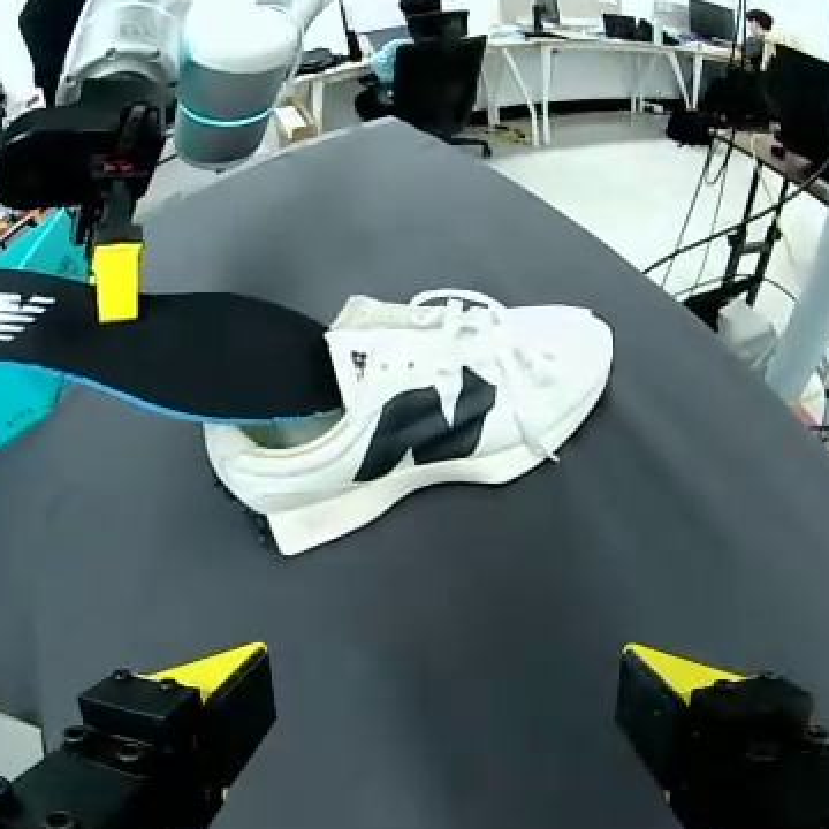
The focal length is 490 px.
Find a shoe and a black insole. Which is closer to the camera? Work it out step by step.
Shoe: pixel (464, 388), depth ≈ 28.8 cm
Black insole: pixel (203, 355), depth ≈ 22.4 cm
Compare the depths: 22.4 < 28.8
Closer to the camera: black insole
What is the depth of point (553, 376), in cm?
30.2
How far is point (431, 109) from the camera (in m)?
1.926
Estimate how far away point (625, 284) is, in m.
0.442
